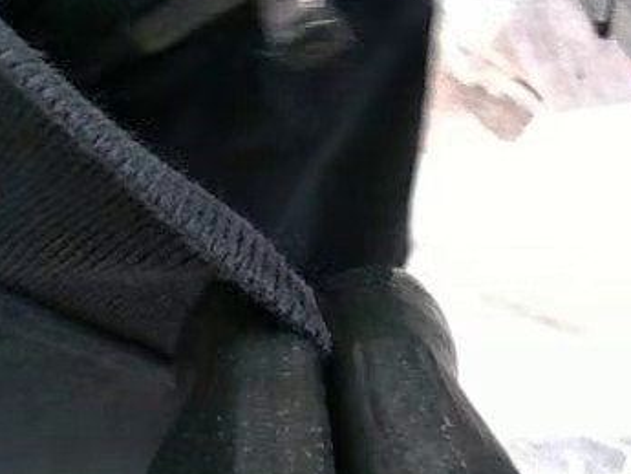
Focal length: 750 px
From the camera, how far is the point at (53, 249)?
Approx. 0.086 meters
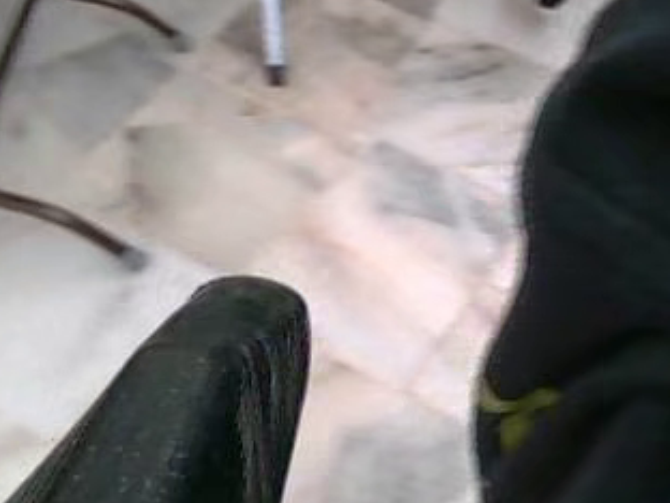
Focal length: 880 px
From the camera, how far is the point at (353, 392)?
Approx. 1.004 meters
